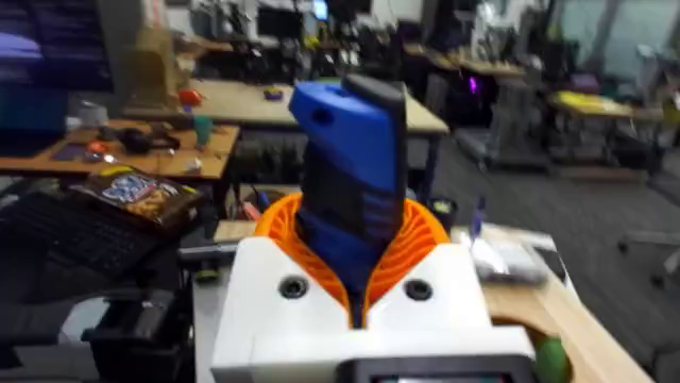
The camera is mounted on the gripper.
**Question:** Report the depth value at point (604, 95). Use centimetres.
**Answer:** 425.5 centimetres

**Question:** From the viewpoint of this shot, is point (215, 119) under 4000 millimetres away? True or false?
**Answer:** true

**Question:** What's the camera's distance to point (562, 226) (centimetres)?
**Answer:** 297.7 centimetres

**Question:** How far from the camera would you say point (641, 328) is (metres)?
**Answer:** 2.003 metres

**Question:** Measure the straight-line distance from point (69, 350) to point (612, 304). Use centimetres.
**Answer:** 254.8 centimetres

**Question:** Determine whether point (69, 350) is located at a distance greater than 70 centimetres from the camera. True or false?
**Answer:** false

